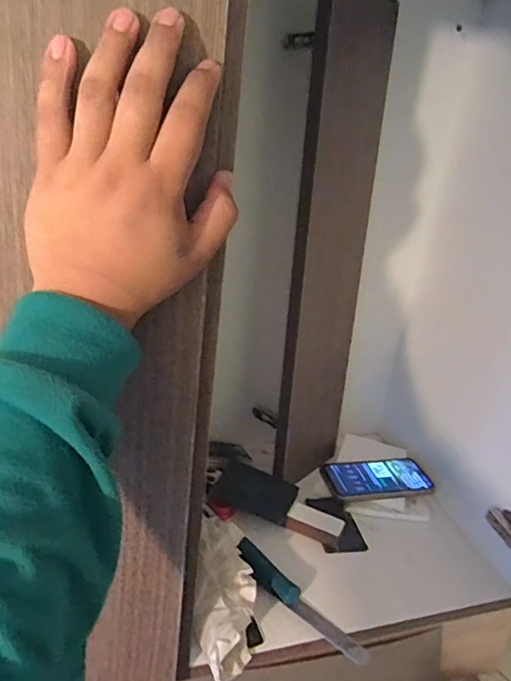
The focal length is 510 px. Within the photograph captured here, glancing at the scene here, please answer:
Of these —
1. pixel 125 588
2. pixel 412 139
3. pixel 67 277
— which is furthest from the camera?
pixel 412 139

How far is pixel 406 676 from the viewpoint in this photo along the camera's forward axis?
3.686 ft

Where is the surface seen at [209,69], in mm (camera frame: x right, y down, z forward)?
(-25, -150, 276)

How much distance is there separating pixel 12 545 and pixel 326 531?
21.93 inches

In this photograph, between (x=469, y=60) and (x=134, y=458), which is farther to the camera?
(x=469, y=60)

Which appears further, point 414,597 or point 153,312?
point 414,597

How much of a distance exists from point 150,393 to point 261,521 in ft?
1.393

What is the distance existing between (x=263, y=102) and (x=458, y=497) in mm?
635

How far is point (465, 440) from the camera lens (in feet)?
2.447

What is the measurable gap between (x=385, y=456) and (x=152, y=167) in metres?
0.741

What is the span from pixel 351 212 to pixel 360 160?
2.76 inches

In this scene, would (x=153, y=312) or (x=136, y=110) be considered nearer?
(x=136, y=110)

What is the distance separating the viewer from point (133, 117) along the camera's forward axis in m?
0.253

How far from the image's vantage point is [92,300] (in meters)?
0.272

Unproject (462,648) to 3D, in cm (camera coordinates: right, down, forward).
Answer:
(50.4, 74.8, 126.1)

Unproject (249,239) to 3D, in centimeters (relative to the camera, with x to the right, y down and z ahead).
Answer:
(-0.9, -15.5, 76.7)

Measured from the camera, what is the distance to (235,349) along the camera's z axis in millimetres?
837

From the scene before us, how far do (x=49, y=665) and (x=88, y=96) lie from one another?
26.0 centimetres

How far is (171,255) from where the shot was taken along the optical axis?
0.914ft

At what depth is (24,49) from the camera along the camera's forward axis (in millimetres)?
261

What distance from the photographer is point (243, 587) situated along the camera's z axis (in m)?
0.573

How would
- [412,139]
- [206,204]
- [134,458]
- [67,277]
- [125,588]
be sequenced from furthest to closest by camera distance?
[412,139] → [125,588] → [134,458] → [206,204] → [67,277]

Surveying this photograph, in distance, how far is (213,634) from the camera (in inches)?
20.59
